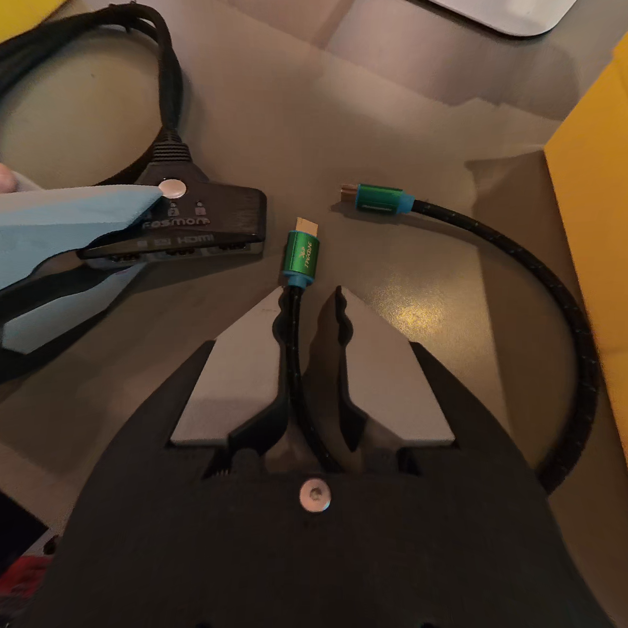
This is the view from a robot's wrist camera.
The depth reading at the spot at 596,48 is 0.191m.
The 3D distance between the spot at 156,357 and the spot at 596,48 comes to 0.369m.
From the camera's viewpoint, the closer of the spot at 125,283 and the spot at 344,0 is the spot at 125,283.
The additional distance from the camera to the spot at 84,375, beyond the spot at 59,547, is 0.105m.
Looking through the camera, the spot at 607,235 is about 0.130m away.
